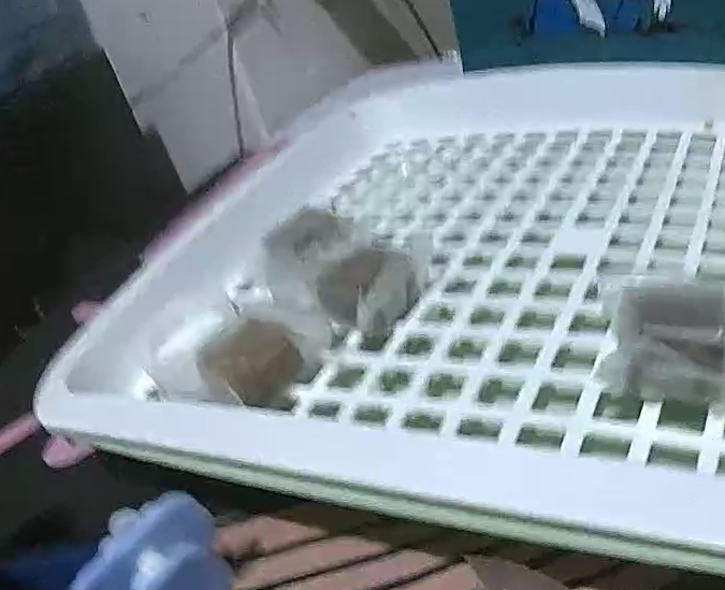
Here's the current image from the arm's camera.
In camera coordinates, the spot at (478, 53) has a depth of 0.45 m.
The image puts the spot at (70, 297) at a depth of 0.38 m.
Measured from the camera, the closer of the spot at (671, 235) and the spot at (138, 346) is the spot at (671, 235).
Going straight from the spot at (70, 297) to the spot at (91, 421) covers 0.22 m.
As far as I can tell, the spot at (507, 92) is 0.32 m from the camera.
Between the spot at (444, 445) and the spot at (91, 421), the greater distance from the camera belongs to the spot at (91, 421).
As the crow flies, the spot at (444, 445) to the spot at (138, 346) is 0.16 m.
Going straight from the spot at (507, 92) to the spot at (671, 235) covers 0.15 m.
